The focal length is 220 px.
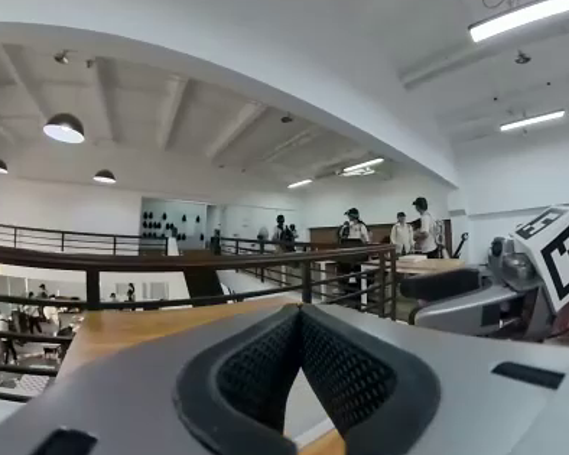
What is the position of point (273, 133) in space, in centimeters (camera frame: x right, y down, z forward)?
(-27.7, -221.5, 484.9)

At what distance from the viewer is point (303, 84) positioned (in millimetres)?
1517

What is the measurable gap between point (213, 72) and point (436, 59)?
313.7cm

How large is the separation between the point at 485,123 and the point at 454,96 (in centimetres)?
130.1

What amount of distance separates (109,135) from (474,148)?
896.8 cm

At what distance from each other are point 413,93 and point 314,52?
237.9 centimetres

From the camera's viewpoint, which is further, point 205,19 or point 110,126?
point 110,126

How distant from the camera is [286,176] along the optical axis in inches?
268.30

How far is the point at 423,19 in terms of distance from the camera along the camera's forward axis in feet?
5.26

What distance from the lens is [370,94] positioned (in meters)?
2.12

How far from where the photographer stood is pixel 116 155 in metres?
4.93

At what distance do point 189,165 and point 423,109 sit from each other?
6.18 m

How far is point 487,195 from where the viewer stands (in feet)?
12.32

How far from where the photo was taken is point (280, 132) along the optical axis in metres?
4.79

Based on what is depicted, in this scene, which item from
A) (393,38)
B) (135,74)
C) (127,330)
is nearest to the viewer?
(127,330)

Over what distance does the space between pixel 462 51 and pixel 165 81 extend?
471.5cm

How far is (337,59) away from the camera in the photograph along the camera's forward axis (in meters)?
1.80

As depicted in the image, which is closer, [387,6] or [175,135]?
[387,6]

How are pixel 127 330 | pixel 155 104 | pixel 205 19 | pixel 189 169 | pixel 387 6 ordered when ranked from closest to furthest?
pixel 127 330 → pixel 205 19 → pixel 387 6 → pixel 155 104 → pixel 189 169

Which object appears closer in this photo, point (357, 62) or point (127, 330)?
point (127, 330)

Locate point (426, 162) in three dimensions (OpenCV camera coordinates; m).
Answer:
(2.254, -0.988, 2.940)

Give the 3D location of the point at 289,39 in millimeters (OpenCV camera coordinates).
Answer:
(20, -1591, 1456)

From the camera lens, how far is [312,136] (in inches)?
185.77
